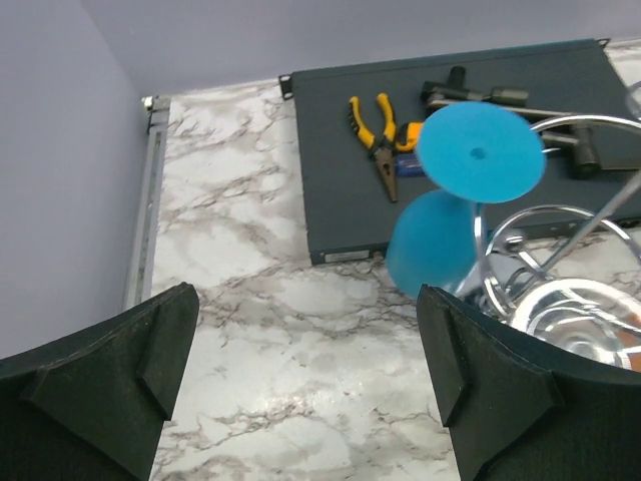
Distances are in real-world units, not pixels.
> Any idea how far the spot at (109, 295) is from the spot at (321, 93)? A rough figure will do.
It's about 38 cm.
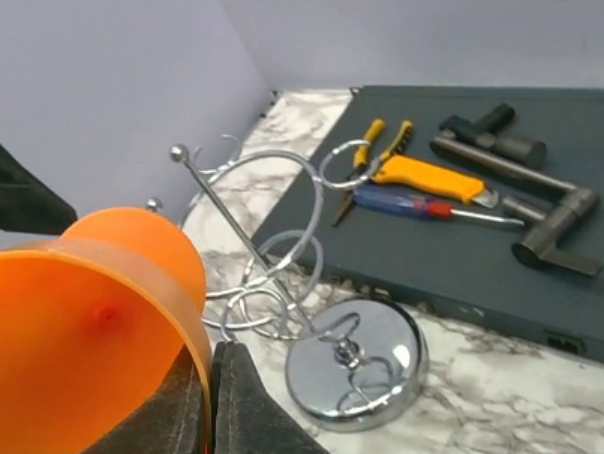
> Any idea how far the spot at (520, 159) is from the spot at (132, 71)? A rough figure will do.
It's about 55 cm.
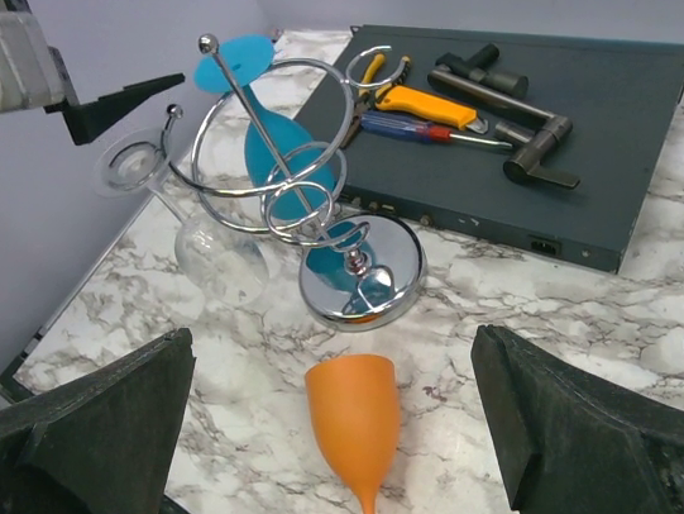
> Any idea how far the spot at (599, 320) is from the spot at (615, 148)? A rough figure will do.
It's about 18 cm.
